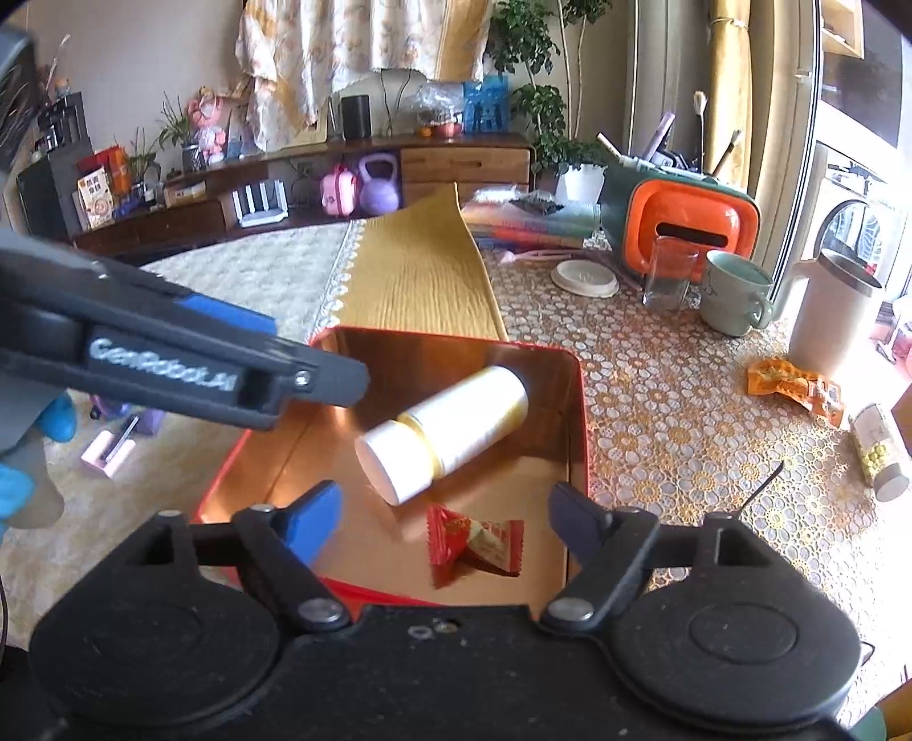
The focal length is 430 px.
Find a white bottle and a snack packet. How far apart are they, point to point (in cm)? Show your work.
White bottle: pixel (444, 431), depth ≈ 23.0 cm
Snack packet: pixel (492, 546), depth ≈ 20.9 cm
Difference in the image plane ≈ 6.4 cm
Depth difference = 23.0 - 20.9 = 2.1 cm
Distance = √(difference in the image plane² + depth difference²) = √(6.4² + 2.1²) = 6.7 cm
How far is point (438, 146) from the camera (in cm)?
143.2
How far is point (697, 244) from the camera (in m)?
0.419
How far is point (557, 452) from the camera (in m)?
0.279
